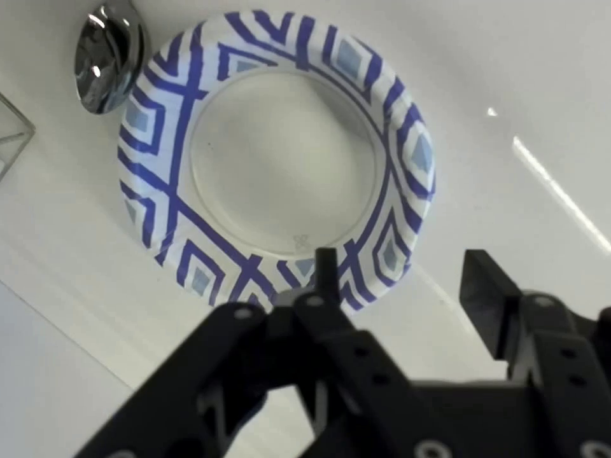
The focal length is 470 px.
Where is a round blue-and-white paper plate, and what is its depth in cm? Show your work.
Pixel: (274, 144)
Edges: (118, 153), (433, 166)
Size in the image = sqrt((433 - 118)^2 + (166 - 153)^2) = 315 px
Physical size ≈ 14.4 cm
Depth = focal length * physical size / size in the image = 470 * 14.4 / 315 = 21.5 cm
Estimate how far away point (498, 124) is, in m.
0.217
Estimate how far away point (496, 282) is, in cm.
14.5
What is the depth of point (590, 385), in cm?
9.0
